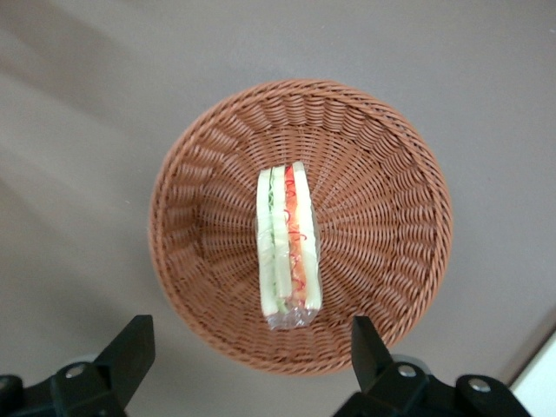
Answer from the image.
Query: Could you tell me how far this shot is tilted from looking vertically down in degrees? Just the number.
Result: 8
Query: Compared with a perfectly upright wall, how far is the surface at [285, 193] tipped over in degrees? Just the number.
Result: 47
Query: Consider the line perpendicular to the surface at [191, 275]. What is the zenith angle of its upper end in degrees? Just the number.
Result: 59
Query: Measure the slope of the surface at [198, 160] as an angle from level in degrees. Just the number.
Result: 63
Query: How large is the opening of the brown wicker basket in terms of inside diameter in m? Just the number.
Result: 0.271
